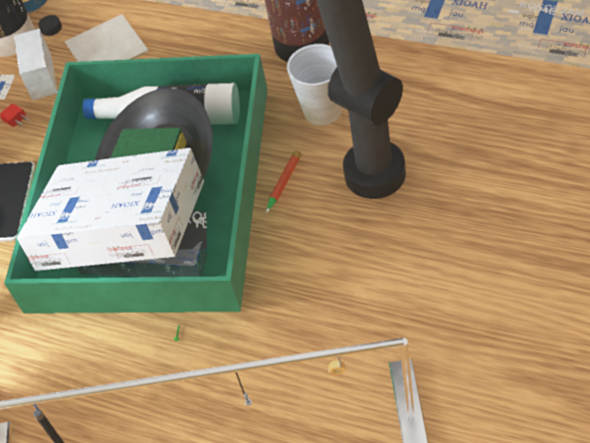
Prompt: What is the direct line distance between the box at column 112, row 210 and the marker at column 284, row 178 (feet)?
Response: 0.9 ft.

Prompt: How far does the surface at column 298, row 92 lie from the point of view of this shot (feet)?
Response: 4.9 ft.

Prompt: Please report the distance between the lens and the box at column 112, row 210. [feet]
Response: 4.4 ft.

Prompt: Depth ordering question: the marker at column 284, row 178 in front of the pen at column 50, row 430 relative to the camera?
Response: No.

